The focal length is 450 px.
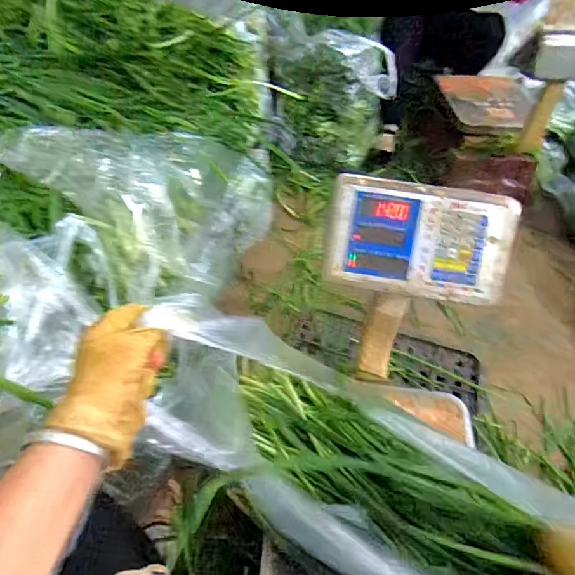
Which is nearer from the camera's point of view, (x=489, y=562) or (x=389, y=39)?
(x=489, y=562)

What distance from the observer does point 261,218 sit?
0.901 meters

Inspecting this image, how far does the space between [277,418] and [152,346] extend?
0.223m

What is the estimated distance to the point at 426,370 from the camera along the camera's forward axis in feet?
2.902

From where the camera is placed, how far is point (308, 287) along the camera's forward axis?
1133 mm

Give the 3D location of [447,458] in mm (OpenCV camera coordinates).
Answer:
(141, 151, 398)

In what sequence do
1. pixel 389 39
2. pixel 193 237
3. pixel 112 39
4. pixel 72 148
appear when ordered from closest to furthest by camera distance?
pixel 72 148 → pixel 193 237 → pixel 112 39 → pixel 389 39

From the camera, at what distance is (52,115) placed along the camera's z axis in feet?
1.781

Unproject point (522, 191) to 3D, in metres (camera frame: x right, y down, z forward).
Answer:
(0.735, -0.301, 1.418)

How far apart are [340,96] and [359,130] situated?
13.1 cm

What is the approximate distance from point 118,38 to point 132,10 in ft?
0.166

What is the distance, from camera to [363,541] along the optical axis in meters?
0.487

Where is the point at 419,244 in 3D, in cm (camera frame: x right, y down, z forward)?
(17.7, -5.8, 60.5)

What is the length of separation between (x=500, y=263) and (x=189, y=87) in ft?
1.838

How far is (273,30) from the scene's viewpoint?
1.392 meters

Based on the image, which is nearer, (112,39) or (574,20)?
(112,39)

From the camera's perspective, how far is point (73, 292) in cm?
47.1

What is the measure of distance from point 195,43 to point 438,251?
1.800 ft

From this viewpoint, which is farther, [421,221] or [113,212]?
[421,221]

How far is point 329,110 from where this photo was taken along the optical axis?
4.456ft

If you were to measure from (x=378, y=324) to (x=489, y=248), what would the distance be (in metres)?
0.219

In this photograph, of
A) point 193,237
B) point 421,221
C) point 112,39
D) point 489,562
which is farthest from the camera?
point 112,39

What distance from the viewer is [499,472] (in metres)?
0.403
